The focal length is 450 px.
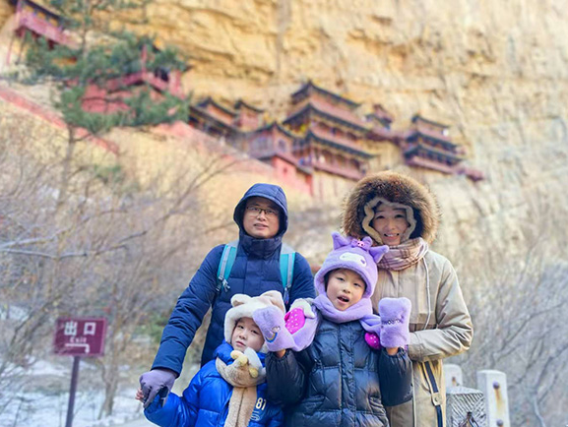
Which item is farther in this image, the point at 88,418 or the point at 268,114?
the point at 268,114

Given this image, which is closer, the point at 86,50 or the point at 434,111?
the point at 86,50

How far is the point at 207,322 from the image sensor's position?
7500 mm

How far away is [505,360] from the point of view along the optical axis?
581 centimetres

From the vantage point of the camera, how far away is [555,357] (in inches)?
204

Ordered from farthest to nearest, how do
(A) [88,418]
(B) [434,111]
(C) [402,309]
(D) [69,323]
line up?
(B) [434,111], (A) [88,418], (D) [69,323], (C) [402,309]

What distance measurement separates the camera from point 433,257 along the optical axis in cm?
202

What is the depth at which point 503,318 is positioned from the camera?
5912mm

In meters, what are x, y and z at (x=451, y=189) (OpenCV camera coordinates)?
(10.01, -1.44, 26.73)

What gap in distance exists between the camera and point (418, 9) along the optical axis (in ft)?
95.4

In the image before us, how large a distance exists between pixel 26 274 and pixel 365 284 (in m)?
5.29

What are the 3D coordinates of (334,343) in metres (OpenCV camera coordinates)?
(0.19, 0.49, 1.69)

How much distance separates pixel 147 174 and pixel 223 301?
9814 mm

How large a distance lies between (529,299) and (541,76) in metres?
31.4

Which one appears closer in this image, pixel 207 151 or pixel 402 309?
pixel 402 309

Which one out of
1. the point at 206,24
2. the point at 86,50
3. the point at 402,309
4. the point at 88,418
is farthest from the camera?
the point at 206,24

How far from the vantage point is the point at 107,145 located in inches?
479

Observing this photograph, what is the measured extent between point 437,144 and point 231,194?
19.0 m

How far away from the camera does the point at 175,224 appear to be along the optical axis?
9232 mm

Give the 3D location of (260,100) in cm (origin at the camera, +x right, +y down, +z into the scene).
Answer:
(-139, -664, 2630)

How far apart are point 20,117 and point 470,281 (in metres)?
8.20

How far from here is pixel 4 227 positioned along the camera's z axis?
5172 mm

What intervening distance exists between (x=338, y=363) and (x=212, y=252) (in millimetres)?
827
